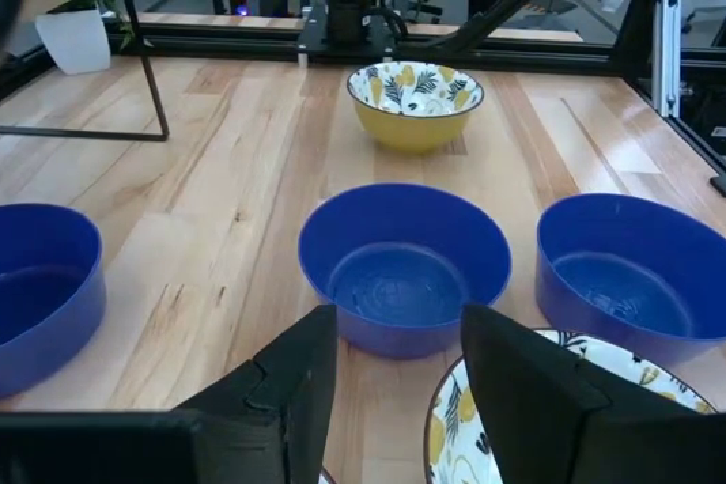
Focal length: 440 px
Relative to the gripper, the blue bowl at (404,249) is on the right.
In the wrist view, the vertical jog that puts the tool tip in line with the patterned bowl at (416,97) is 4.8 cm up.
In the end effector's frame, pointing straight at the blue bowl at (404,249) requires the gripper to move down.
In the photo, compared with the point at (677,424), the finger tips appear higher.
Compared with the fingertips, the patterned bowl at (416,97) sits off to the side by 4.3 cm right.
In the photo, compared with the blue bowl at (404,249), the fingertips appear lower.
